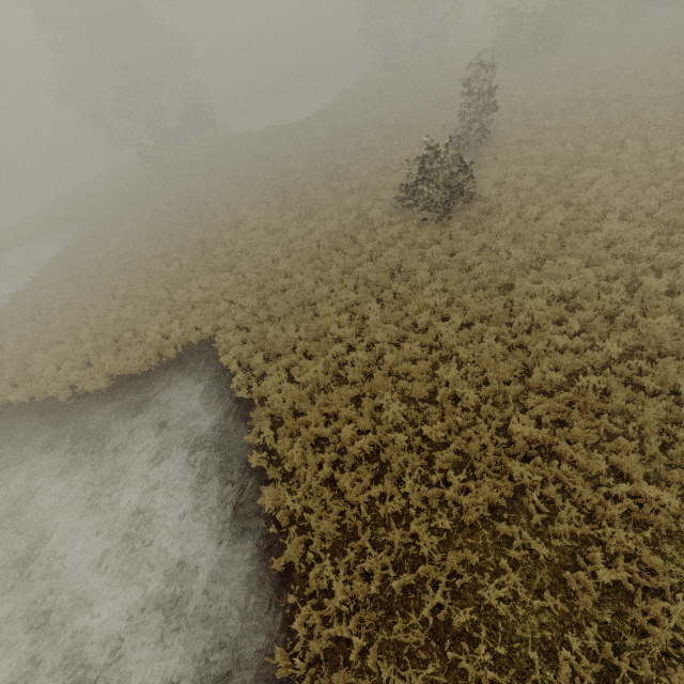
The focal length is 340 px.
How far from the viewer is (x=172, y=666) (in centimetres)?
665

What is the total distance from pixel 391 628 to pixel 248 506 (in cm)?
410

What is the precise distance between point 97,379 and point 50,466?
3407 millimetres

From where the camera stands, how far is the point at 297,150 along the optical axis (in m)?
29.3

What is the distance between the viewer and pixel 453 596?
237 inches

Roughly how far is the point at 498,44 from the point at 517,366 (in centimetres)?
3493

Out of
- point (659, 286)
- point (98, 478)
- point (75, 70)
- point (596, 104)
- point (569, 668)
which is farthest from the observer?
point (75, 70)

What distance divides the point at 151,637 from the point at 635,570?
917 centimetres

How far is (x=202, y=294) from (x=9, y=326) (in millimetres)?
13114

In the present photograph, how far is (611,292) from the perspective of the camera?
9.65 metres

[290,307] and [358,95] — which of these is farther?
[358,95]

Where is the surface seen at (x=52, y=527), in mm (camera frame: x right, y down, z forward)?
(-8248, 5291, 9758)

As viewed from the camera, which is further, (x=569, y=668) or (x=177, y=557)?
(x=177, y=557)

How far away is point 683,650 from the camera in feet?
15.8

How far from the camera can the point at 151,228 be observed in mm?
25812

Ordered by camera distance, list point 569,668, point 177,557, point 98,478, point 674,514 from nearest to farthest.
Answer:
1. point 569,668
2. point 674,514
3. point 177,557
4. point 98,478

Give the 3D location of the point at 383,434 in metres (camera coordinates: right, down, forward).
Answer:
(1.04, 2.33, 8.62)

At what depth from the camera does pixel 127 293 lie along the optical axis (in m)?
17.8

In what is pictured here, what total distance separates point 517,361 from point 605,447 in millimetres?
2492

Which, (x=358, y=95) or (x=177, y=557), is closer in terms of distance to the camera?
(x=177, y=557)

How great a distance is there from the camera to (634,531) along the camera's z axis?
5949 millimetres

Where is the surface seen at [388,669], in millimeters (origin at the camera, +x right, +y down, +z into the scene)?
(727, 5126, 5352)
